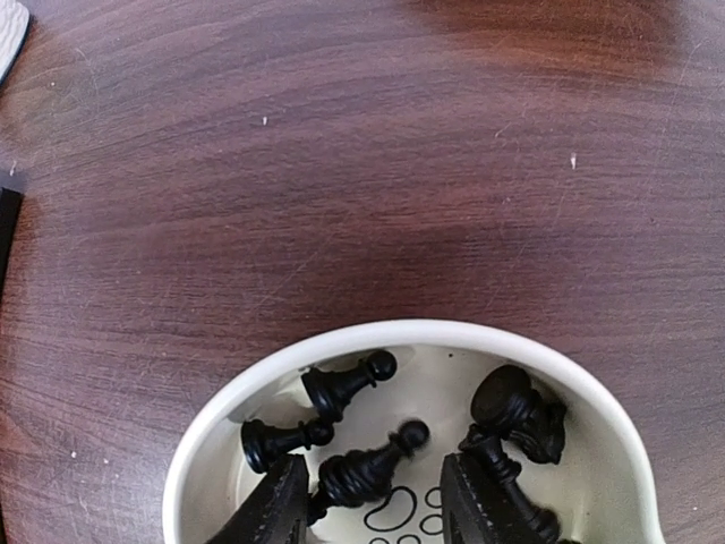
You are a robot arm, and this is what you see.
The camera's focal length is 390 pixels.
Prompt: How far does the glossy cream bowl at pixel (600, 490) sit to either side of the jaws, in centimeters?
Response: Right by 6.3 centimeters

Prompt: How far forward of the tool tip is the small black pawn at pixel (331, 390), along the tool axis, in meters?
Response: About 0.010 meters

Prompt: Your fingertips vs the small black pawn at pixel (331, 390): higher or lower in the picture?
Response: Lower

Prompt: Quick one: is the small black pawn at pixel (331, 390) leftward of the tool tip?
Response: Yes

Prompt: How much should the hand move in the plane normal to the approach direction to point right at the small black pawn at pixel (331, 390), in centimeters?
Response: Left by 1.1 centimeters / up by 2.2 centimeters

